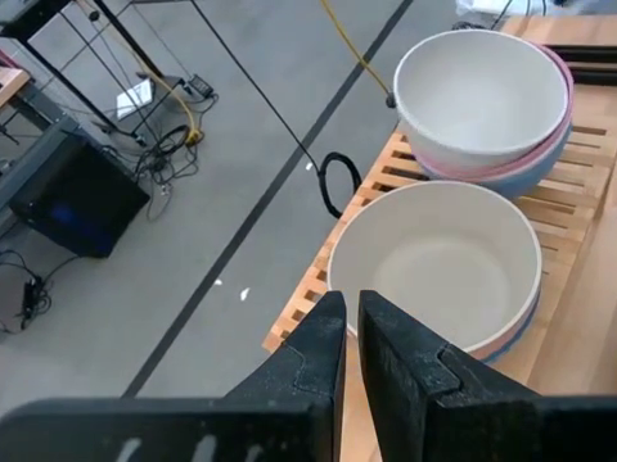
- what depth is the spot at (292, 221) at
Answer in m.
= 1.95
- When you look at this photo, can you tell me which of the two, the spot at (392, 284) or the spot at (333, 354), is positioned farther away from the camera that took it?
= spot at (392, 284)
- Tell me which of the spot at (239, 377) and the spot at (16, 131) sits nearer to the lens.
= spot at (239, 377)
- What's the depth to the spot at (264, 208) in m?
= 2.07
- The spot at (160, 320): less than 1 metre from camera? Write 1 for yes and 0 for no.
= 0
- If I drew a straight line from the spot at (239, 377) to the spot at (160, 320), how long would it be in m?
= 0.55
- What is the Euclidean distance between the spot at (292, 221) and the spot at (264, 208) in m?
= 0.20
- The spot at (392, 284) is how far from the spot at (333, 354) in m?
= 0.34
